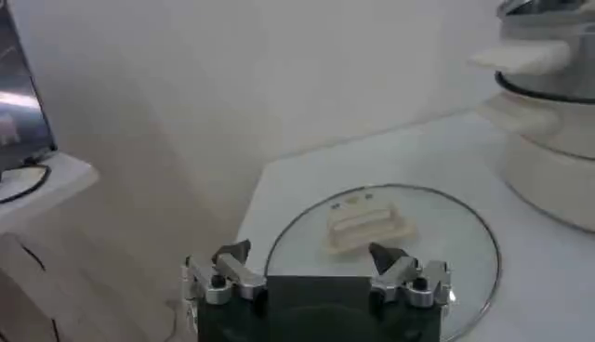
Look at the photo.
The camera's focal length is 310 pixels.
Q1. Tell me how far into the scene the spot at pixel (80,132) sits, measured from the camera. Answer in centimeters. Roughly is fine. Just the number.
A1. 79

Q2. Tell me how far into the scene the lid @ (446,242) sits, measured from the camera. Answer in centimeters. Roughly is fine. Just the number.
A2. 37

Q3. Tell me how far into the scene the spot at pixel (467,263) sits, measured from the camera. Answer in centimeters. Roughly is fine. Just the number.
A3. 33

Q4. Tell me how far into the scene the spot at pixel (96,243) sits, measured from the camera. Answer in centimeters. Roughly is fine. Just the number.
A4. 99

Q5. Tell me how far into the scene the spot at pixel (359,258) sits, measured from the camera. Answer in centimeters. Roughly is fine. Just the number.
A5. 39

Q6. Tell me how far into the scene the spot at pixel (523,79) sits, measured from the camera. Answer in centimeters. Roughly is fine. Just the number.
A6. 30

